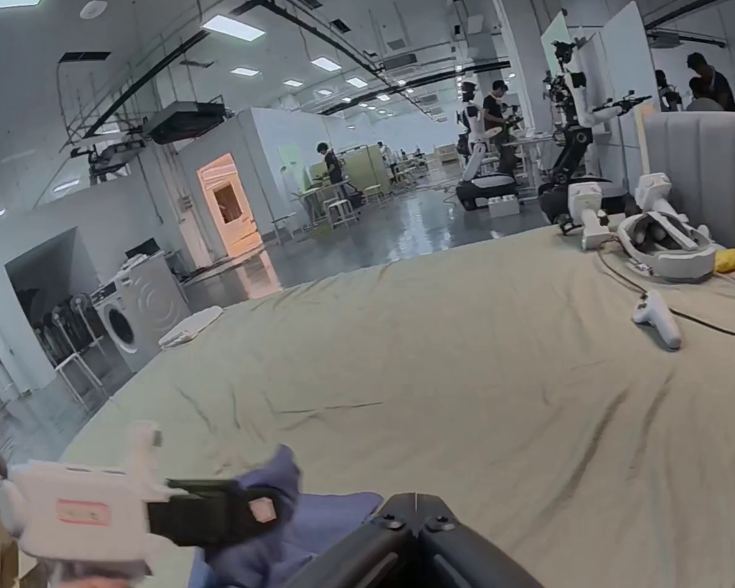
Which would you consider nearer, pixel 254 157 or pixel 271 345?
pixel 271 345

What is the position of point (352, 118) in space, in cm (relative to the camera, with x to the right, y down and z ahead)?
(-40.9, -376.8, 696.7)

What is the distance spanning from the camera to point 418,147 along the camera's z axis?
676.8cm

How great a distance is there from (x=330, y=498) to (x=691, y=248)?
31.46 inches

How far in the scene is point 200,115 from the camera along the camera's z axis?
20.305 ft

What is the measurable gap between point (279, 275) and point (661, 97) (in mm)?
4377

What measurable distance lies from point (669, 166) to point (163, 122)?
24.633ft

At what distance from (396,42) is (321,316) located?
7801mm

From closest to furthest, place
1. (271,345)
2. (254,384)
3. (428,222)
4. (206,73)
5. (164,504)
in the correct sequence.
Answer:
(164,504)
(254,384)
(271,345)
(428,222)
(206,73)

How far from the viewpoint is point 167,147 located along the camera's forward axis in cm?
684.7

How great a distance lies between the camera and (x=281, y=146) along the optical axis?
7.019m

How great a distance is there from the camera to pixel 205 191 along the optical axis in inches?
284.91

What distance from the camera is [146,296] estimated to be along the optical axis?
8.346 ft

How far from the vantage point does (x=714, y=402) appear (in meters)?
0.270

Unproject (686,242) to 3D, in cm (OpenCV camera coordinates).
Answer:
(64.6, -13.7, 51.1)

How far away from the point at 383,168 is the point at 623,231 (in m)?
6.487

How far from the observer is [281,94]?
22.511 feet

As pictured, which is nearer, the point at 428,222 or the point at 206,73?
the point at 428,222

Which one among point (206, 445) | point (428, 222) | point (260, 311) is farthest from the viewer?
point (428, 222)

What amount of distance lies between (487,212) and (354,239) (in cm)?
180.5

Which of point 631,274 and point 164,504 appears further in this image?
point 631,274

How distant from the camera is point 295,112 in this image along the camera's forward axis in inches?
279.70

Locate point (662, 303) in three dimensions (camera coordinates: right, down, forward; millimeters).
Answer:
(479, -2, 431)
